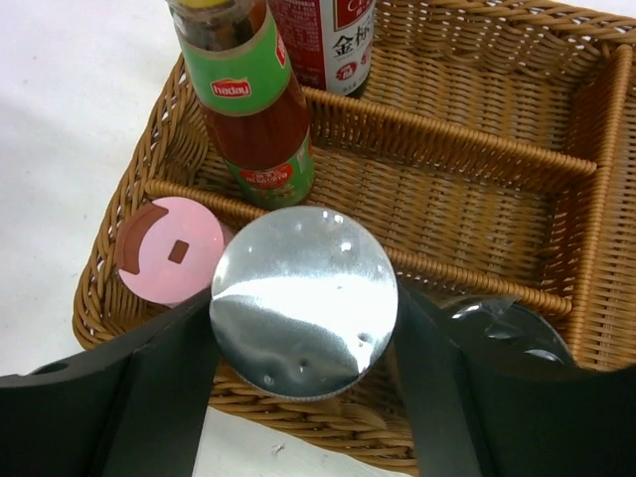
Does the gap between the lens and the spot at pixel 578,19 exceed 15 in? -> no
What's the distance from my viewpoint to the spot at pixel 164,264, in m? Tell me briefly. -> The distance between the lens and the spot at pixel 164,264 is 0.162 m.
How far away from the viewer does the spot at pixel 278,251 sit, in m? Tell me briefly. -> Along the camera's viewing axis, the spot at pixel 278,251 is 0.114 m out.
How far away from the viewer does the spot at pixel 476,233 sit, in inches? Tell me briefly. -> Seen from the camera, the spot at pixel 476,233 lies at a depth of 10.6 in.
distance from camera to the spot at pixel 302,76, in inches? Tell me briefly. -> Relative to the camera, the spot at pixel 302,76 sits at a depth of 9.8 in.
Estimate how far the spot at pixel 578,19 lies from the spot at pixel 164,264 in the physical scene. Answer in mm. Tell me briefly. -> Going straight from the spot at pixel 164,264 to the spot at pixel 578,19 covers 288 mm.
